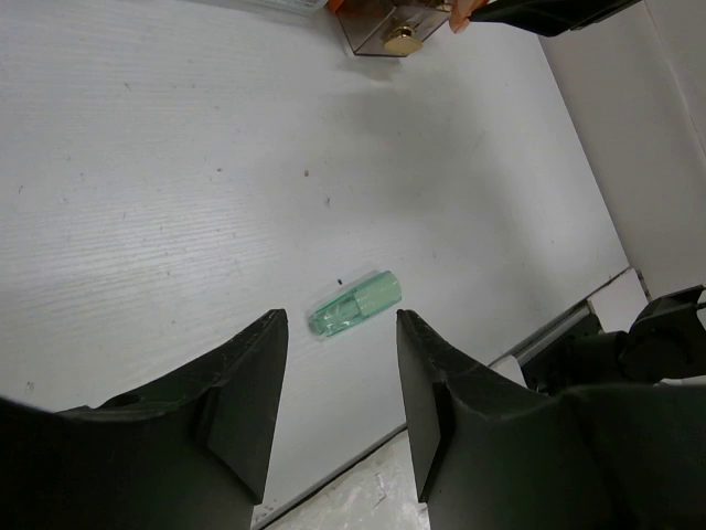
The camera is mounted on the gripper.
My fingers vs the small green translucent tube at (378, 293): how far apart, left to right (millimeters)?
Right 24mm
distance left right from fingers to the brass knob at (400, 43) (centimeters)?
Right 4.9cm
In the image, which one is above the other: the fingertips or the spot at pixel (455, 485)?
The fingertips
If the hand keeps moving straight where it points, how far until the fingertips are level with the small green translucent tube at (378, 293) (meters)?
0.115m
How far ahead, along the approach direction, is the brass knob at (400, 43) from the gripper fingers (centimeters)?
33.6cm
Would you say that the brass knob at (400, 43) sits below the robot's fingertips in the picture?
No
